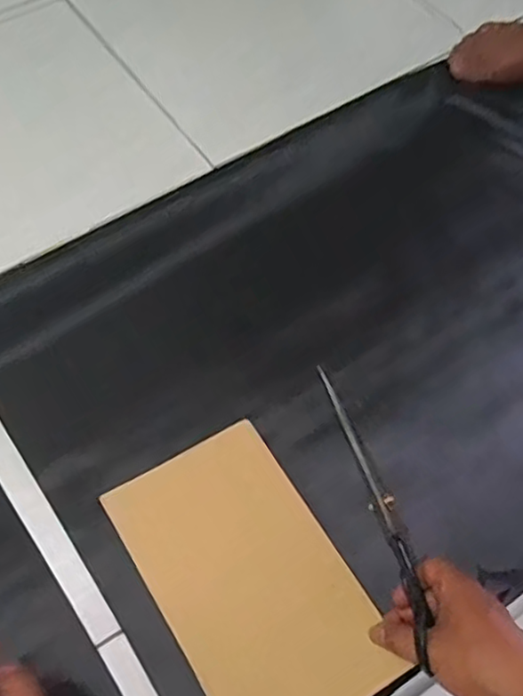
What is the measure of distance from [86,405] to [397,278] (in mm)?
346

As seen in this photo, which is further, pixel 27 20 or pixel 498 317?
pixel 27 20

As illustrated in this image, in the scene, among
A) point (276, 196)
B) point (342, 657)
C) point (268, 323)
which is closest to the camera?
point (342, 657)

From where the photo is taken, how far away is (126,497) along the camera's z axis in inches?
23.27

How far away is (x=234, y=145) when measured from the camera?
818 mm

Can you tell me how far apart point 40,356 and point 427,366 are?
390mm

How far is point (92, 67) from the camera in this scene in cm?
89.6

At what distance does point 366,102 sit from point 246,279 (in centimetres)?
28.1

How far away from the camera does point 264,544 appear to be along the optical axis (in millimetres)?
551

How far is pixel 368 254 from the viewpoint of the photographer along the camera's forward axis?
2.337 ft

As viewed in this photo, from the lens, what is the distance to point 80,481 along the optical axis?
608 millimetres

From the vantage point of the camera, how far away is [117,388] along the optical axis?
659 mm

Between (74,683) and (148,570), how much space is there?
0.11m

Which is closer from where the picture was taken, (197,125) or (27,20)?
(197,125)

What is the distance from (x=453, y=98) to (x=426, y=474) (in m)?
0.47

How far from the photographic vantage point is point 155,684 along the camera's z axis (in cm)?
50.0

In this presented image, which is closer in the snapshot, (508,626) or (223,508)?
(508,626)

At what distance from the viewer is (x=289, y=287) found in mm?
685

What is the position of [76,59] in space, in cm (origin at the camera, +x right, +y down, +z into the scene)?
(-23.9, -36.6, 90.5)

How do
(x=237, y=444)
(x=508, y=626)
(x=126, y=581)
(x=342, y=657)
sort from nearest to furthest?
(x=508, y=626)
(x=342, y=657)
(x=126, y=581)
(x=237, y=444)

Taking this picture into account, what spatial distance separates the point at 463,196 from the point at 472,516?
1.206 feet

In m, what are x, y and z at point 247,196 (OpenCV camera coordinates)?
(-0.016, -0.168, 0.776)

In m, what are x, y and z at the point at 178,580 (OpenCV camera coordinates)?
(-0.072, 0.201, 0.547)
